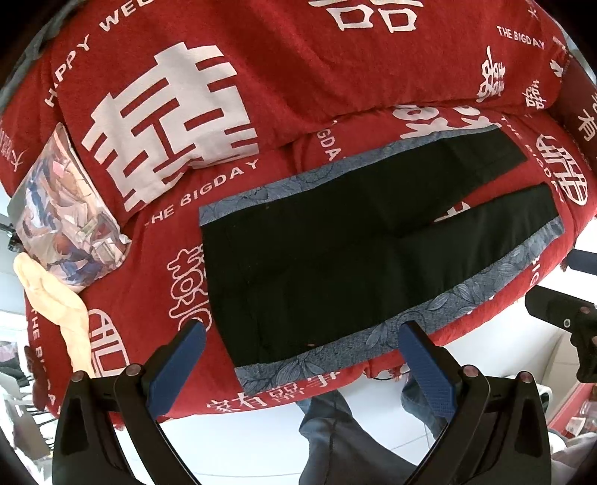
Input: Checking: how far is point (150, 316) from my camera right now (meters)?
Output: approx. 0.400 meters
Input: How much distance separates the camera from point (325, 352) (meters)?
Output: approx. 0.344 meters
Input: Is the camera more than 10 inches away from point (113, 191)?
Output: yes
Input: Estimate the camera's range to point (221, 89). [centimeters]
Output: approx. 32.7 centimeters
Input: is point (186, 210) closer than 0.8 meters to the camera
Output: yes
